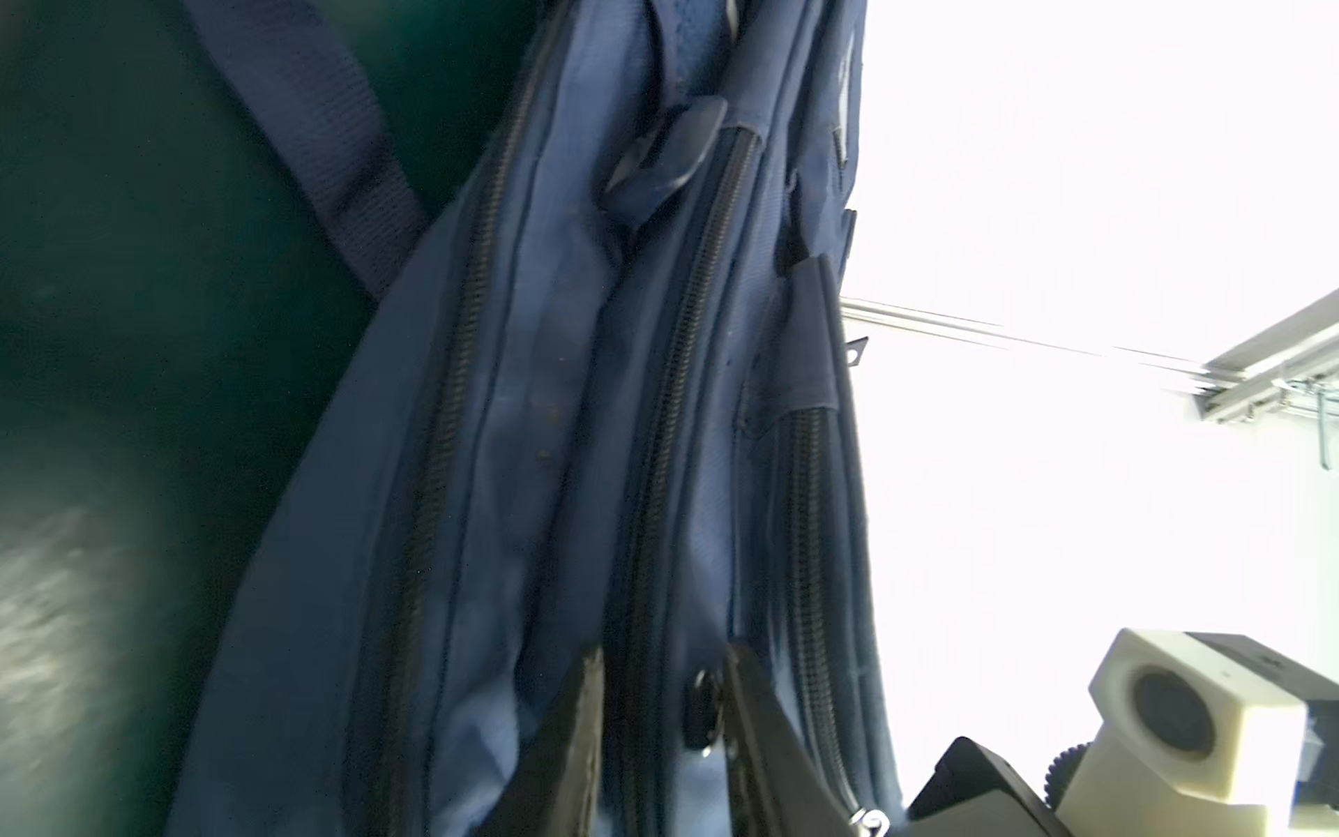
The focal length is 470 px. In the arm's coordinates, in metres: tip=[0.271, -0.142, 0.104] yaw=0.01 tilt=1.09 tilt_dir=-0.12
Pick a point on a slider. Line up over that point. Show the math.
Slider: pixel (702, 713)
Where the gripper would land: (666, 673)
Error right in the image ≈ -0.003 m
Error up in the image ≈ -0.002 m
Image right, in the arm's axes = (cos(yaw), sin(yaw)) = (cos(0.01), sin(0.01)) = (1.000, 0.010)
Image up, in the arm's axes = (-sin(yaw), cos(yaw)) = (-0.010, 1.000)
Move = error right × image right + error up × image up = -0.003 × (1.000, 0.010) + (-0.002) × (-0.010, 1.000) = (-0.003, -0.002) m
Goal = tip + move = (0.271, -0.142) + (-0.003, -0.002) = (0.268, -0.144) m
Length of the move = √((-0.003)² + (-0.002)²) = 0.004 m
Lined up before moving (within 0.02 m)? 0.004 < 0.02, so yes
